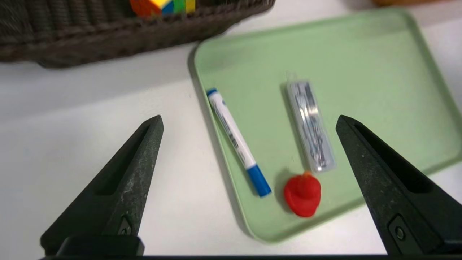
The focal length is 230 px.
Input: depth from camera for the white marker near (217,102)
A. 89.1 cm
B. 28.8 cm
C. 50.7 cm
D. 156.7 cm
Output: B
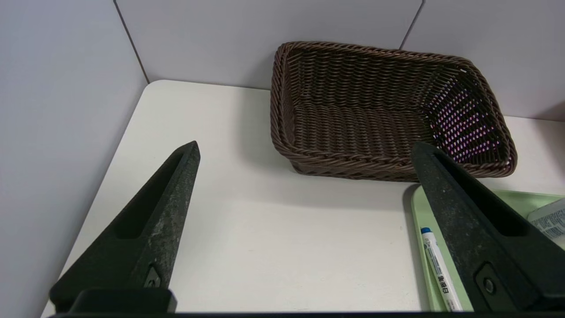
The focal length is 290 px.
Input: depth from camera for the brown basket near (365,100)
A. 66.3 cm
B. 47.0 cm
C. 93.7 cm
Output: B
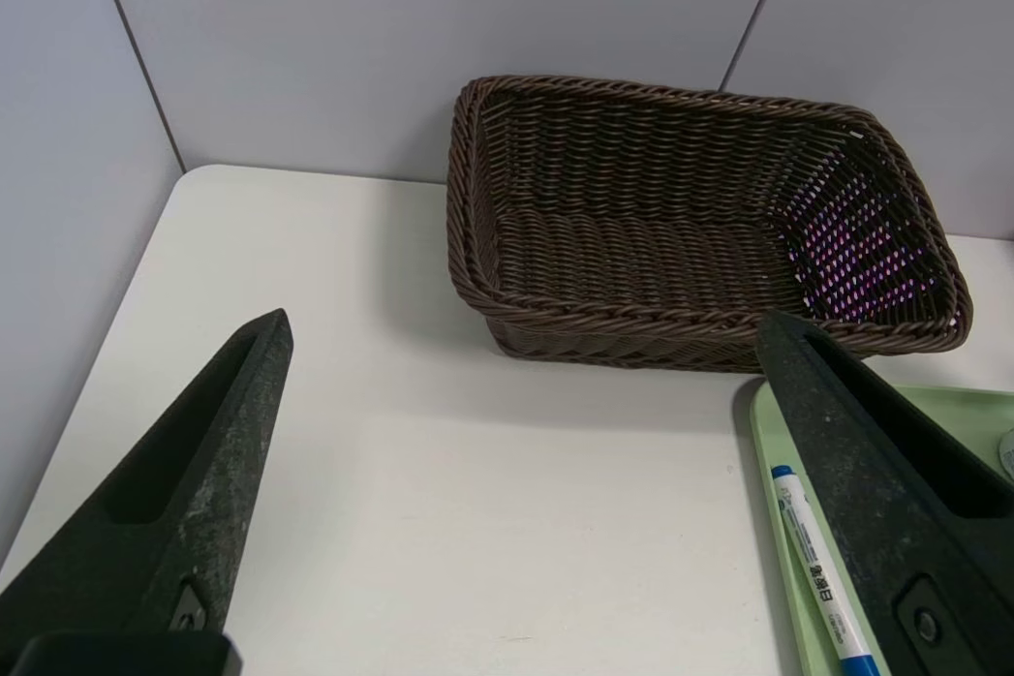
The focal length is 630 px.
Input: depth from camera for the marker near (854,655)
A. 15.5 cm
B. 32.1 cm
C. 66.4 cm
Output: B
